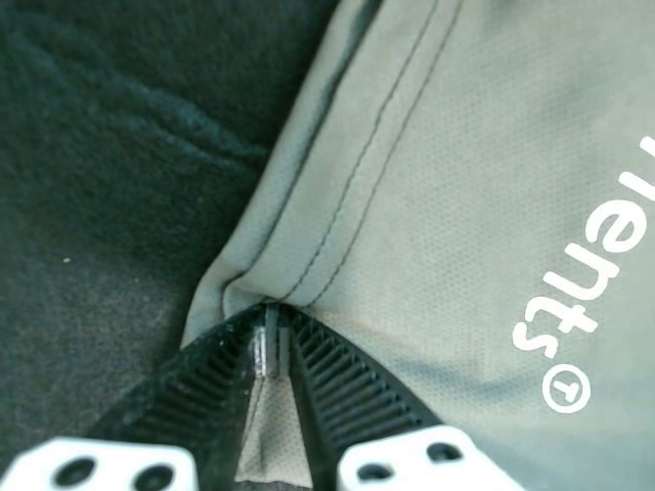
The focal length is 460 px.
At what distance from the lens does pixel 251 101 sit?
124 millimetres

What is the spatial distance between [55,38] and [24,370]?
100 millimetres

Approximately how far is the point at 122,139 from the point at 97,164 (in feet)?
0.03

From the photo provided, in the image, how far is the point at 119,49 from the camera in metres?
0.12

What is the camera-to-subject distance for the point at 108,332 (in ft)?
0.46

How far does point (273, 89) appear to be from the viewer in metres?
0.12

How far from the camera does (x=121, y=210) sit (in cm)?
13.2

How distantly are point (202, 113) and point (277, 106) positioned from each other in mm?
21

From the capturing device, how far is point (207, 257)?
13.5 centimetres

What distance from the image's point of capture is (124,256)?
5.33 inches

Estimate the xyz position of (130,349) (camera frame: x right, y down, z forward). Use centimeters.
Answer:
(-6.0, 3.3, 14.2)

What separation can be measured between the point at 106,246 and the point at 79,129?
0.03 meters

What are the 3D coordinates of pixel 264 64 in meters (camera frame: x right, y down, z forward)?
(-0.016, -0.047, 0.122)

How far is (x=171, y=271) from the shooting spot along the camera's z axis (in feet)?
0.45
